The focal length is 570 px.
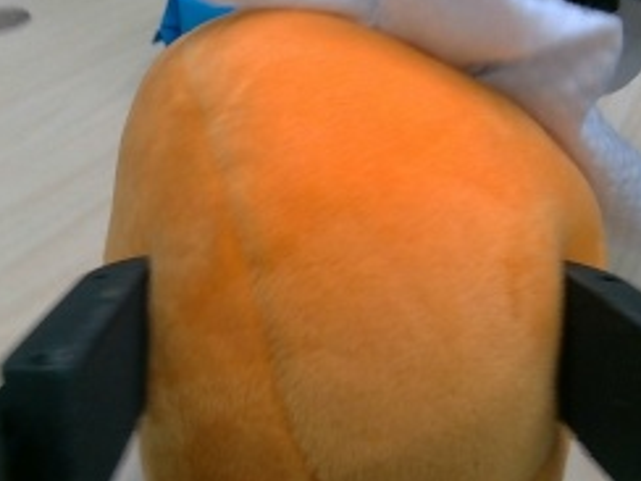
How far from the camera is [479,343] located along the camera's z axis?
0.251 feet

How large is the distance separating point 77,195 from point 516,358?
23.1cm

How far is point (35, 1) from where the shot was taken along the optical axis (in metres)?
0.438

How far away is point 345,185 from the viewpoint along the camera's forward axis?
7.8 cm

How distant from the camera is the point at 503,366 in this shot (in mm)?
77

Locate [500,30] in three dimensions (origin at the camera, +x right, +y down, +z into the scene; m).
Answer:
(0.032, -0.038, 0.105)

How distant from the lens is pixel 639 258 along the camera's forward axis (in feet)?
0.791

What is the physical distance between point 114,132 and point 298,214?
25.2 centimetres

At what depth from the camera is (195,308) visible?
78 millimetres

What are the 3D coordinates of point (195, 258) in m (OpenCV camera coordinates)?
(-0.018, 0.003, 0.079)

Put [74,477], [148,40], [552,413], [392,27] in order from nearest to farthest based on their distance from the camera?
[74,477], [552,413], [392,27], [148,40]

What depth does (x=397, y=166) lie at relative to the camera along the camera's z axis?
9.1 cm

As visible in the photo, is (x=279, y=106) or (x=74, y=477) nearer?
(x=74, y=477)

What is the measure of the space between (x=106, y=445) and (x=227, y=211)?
1.42 inches

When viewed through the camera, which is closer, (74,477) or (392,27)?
(74,477)

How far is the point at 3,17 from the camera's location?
414 mm

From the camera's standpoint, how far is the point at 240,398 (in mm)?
73

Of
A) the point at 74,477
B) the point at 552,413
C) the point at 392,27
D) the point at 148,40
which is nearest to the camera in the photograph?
the point at 74,477

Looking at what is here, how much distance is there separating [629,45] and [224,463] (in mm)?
119

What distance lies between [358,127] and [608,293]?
45 millimetres

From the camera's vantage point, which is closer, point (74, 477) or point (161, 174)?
point (74, 477)

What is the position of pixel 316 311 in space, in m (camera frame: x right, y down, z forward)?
(-0.001, 0.009, 0.074)

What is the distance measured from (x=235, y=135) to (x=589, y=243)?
0.063 meters
